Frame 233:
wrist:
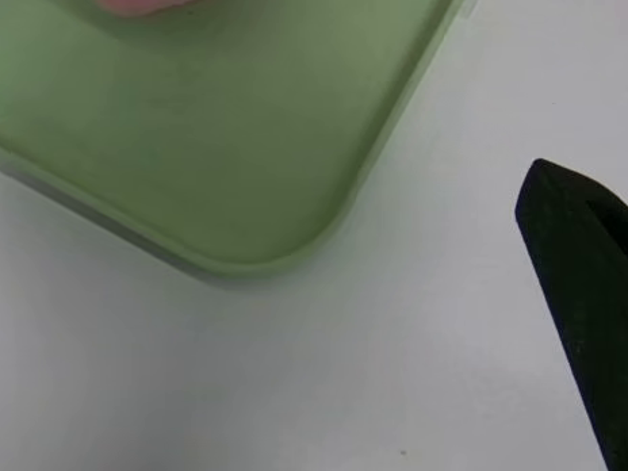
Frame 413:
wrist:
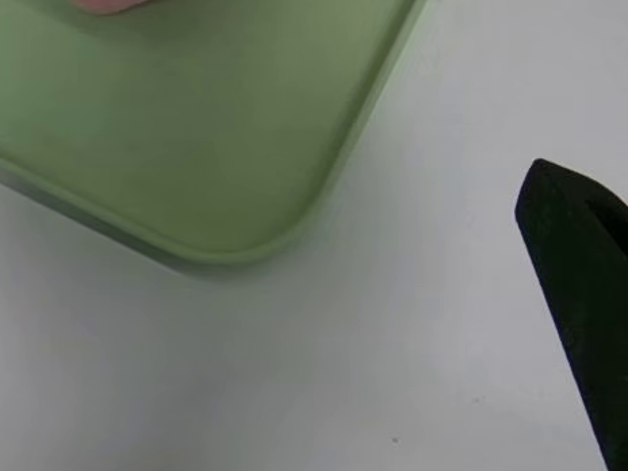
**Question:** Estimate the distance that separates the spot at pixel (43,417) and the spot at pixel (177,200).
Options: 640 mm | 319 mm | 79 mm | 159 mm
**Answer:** 79 mm

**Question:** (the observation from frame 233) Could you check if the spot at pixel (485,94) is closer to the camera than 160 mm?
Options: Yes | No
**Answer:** No

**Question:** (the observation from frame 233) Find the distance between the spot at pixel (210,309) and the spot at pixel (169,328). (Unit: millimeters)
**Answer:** 14 mm.

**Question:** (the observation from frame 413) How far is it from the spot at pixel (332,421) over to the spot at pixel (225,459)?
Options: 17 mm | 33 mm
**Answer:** 33 mm

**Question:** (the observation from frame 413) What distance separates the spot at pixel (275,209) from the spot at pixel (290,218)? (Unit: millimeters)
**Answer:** 5 mm.

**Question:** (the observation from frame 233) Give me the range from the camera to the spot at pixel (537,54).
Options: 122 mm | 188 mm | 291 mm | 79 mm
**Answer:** 291 mm

